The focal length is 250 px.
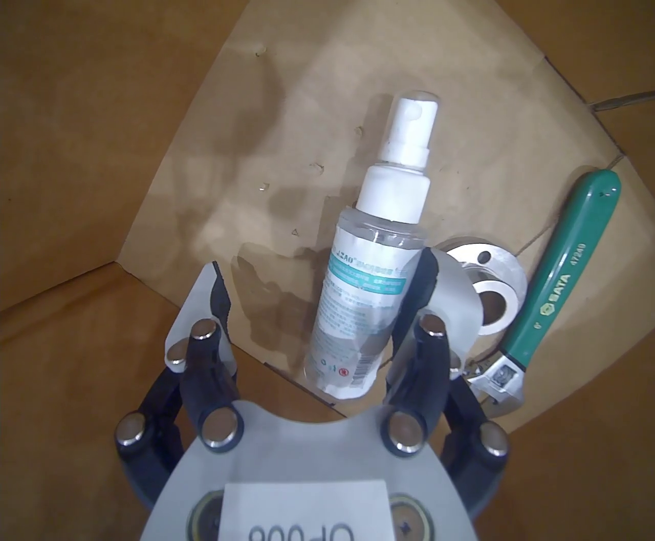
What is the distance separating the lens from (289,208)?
0.129m

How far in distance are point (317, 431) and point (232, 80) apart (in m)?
0.139

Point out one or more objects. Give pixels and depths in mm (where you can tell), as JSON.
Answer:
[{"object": "green-handled adjustable wrench", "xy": [562, 266], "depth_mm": 116}, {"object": "silver metal flange ring", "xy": [485, 287]}, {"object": "clear spray bottle", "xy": [372, 276]}]

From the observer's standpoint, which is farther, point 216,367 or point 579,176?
point 579,176

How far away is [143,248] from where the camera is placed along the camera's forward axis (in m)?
0.143

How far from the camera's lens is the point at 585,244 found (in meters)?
0.111

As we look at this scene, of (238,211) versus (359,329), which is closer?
(359,329)

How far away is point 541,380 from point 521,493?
72 millimetres

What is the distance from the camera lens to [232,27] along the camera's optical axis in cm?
10.1

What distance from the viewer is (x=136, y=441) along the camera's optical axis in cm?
6.2

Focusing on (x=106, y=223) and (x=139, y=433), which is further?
(x=106, y=223)

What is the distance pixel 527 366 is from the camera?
0.147 meters

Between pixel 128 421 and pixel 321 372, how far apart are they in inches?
3.00

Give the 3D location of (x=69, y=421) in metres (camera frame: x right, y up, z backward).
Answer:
(-0.093, -0.061, -0.082)

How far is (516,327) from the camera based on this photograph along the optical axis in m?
0.134

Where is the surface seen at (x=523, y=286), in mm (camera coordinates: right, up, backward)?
(108, -15, -124)

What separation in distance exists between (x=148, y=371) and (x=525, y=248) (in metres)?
0.201

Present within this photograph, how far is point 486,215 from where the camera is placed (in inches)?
4.77
